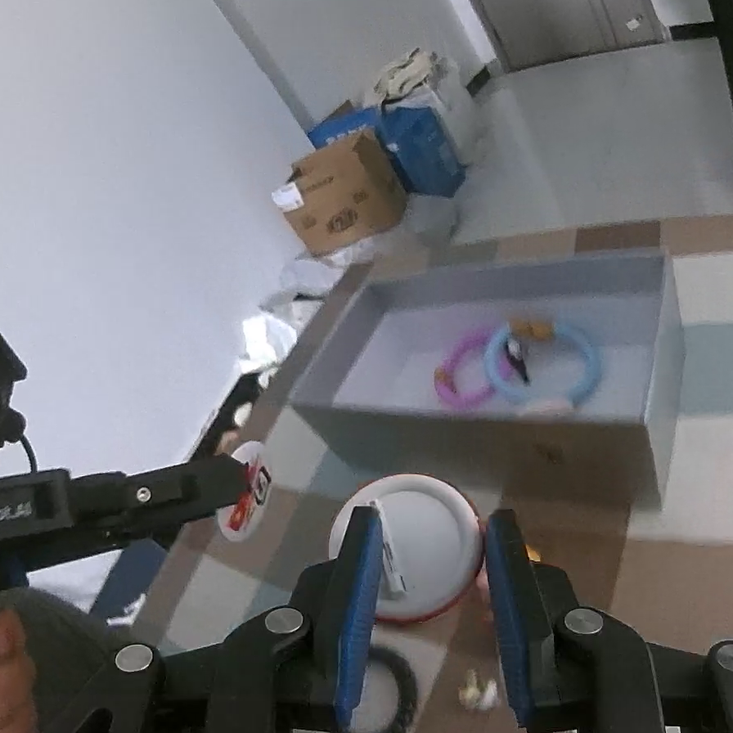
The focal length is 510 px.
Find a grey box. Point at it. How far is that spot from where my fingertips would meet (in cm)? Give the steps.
Where the fingertips would meet: pixel (440, 532), depth ≈ 12.9 cm
Grey box: pixel (615, 457), depth ≈ 17.6 cm
Forward = object depth - fingertip depth = 17.6 - 12.9 = 4.7 cm
Right of the fingertips ≈ 6.5 cm
Down from the fingertips ≈ -1.3 cm
Total distance = sqrt(forward^2 + right^2 + down^2) = sqrt(4.7^2 + 6.5^2 + (-1.3)^2) = 8.1 cm
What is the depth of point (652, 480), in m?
0.18
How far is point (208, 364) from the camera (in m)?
1.11
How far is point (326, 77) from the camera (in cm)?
136.3
